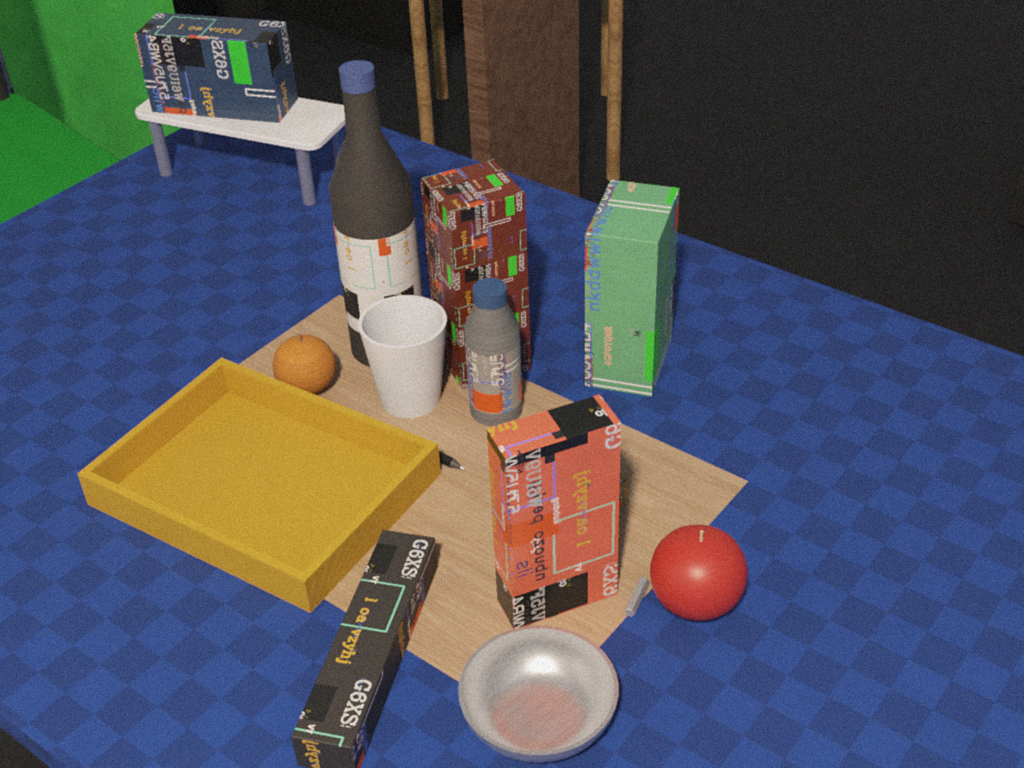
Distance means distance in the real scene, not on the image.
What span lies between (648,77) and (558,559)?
2282mm

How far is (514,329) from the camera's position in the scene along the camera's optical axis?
46.16 inches

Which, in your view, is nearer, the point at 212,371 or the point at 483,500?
the point at 483,500

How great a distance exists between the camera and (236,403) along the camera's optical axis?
126.0cm

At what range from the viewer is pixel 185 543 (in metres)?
1.106

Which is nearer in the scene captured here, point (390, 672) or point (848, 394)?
point (390, 672)

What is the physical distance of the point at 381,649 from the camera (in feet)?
3.216

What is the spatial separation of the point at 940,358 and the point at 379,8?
224.8 centimetres

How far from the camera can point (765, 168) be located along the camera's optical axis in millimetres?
2761

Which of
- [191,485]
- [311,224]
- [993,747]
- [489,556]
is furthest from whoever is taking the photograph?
[311,224]

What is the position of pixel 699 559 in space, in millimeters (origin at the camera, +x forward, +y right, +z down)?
(997, 141, 132)

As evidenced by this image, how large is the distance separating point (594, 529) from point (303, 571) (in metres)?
0.233

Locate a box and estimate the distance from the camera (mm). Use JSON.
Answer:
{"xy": [555, 509], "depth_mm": 972}

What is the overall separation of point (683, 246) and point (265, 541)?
1.935ft

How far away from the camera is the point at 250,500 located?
115.6cm

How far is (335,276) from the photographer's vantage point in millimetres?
1427

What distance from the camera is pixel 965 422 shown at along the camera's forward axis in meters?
1.208

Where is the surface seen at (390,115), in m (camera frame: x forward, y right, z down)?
(3.001, -0.276, -0.610)
